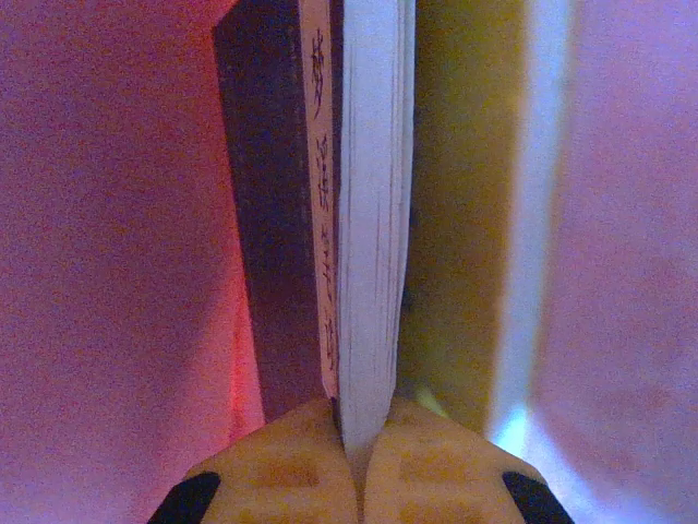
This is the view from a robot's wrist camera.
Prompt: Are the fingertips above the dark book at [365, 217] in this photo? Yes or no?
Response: no

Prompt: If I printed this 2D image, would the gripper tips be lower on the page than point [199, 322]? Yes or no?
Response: yes

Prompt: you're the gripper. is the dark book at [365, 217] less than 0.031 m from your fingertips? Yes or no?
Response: no

